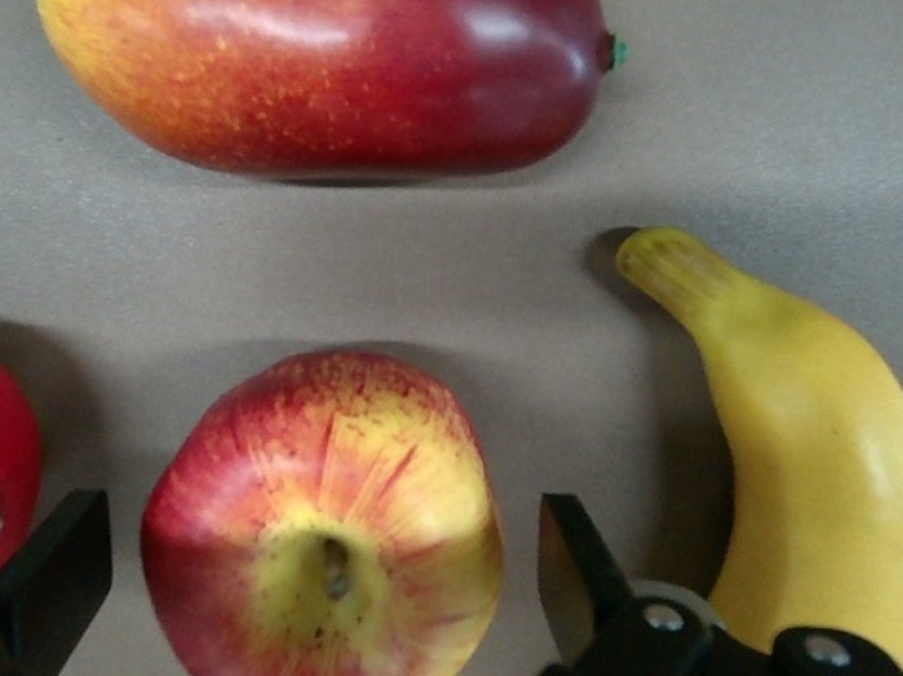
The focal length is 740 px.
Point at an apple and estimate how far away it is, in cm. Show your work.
Position in the image: (319, 535)
Opposite edges: (142, 528), (497, 528)
Size in pixels = 497 − 142 = 355 px
Real size ≈ 6.6 cm
Depth = focal length × real size ÷ size in pixels = 740 × 6.6 ÷ 355 = 13.8 cm
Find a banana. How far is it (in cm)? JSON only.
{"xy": [837, 539], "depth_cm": 15.6}
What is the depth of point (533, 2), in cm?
13.8
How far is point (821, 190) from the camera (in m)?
0.188
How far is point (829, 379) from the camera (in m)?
0.160
